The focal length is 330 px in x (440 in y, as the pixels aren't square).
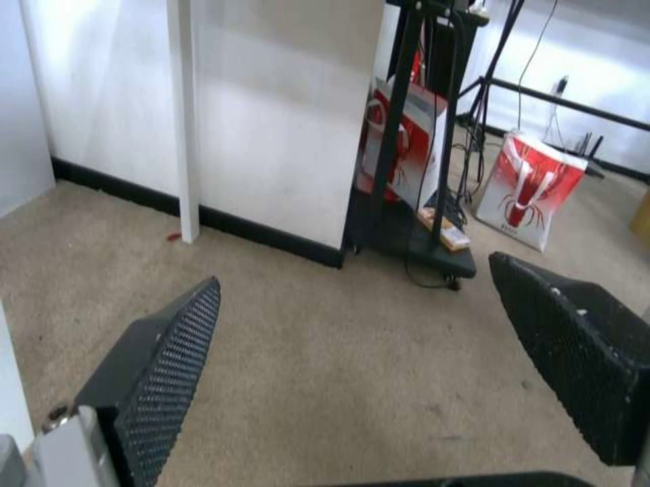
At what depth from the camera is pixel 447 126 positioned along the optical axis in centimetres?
92.0

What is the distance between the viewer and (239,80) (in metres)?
0.811

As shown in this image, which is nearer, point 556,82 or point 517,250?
point 517,250

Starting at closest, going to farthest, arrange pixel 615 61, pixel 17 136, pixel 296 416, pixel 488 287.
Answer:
pixel 296 416
pixel 17 136
pixel 488 287
pixel 615 61

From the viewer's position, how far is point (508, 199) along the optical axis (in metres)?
1.336

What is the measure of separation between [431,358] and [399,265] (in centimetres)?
29.7

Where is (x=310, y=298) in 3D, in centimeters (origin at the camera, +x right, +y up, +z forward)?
(-4.3, -9.4, 86.7)

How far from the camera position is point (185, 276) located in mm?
828

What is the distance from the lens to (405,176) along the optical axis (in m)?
1.074

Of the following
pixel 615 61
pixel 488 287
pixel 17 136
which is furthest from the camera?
pixel 615 61

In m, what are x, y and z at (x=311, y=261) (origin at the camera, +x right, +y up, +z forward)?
(-0.047, -0.023, 0.977)

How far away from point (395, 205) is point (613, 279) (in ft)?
3.141

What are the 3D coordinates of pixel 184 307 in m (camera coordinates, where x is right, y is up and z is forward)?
(-0.041, -0.012, 0.093)

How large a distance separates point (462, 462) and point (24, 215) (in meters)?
1.157

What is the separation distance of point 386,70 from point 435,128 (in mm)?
329

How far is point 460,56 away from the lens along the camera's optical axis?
33.45 inches

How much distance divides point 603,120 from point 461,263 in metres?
2.440

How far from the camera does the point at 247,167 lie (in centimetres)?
90.1

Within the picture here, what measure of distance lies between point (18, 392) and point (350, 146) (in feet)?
2.376

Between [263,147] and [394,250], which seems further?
[394,250]

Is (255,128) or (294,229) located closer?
(255,128)

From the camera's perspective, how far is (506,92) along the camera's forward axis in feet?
8.380

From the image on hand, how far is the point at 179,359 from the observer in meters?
0.088
